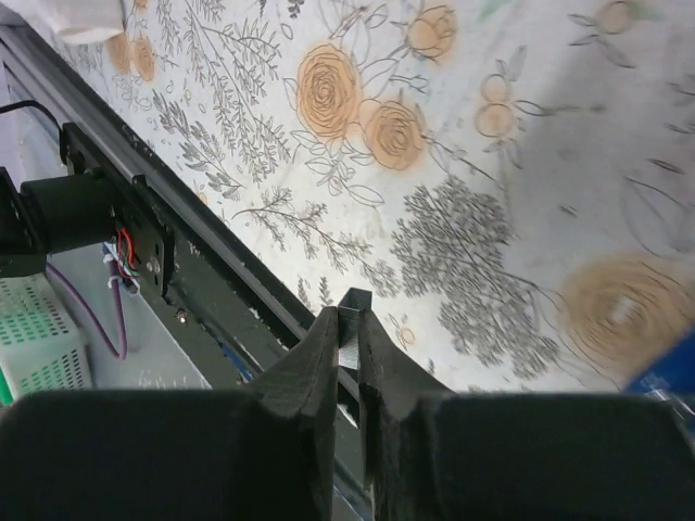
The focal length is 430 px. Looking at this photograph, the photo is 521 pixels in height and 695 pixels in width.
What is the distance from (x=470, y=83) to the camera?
0.476ft

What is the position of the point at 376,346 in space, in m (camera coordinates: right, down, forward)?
(0.006, 0.020, 0.103)

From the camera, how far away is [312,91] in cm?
19.4

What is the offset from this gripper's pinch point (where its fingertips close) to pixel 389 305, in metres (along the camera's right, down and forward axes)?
(0.019, 0.000, 0.053)

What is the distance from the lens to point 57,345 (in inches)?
24.42

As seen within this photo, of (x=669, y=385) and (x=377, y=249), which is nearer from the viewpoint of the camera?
(x=669, y=385)

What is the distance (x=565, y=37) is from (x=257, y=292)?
0.223 meters

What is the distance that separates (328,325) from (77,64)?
38.9cm

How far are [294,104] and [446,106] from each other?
82 millimetres

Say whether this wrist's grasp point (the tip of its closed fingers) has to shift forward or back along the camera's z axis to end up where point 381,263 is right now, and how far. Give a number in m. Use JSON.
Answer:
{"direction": "forward", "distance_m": 0.048}

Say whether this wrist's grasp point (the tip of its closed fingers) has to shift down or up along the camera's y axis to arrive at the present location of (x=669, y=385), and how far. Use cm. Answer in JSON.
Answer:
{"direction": "down", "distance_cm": 1.9}

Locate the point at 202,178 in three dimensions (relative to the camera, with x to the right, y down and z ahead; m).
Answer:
(-0.099, -0.058, 0.282)

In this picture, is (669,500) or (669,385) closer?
(669,500)

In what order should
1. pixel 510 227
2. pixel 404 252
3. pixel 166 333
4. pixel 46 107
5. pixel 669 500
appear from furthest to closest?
pixel 46 107 > pixel 166 333 > pixel 404 252 > pixel 510 227 > pixel 669 500

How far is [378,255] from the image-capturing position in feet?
0.647

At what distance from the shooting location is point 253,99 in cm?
22.4

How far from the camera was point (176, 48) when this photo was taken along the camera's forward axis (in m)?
0.258

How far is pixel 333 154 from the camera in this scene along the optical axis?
197mm

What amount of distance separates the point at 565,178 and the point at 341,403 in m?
0.178

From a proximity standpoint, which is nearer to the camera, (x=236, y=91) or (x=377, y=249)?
(x=377, y=249)

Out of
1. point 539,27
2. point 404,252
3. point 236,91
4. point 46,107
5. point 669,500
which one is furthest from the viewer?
point 46,107

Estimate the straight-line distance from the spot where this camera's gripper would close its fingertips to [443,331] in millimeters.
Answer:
55

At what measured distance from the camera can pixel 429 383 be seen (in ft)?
0.268

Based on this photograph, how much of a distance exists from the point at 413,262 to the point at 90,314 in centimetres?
52.5

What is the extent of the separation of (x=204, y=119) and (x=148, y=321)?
256mm

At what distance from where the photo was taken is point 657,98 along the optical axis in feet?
0.369

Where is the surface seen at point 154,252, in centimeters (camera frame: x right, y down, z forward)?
(-16.2, -1.1, 34.8)
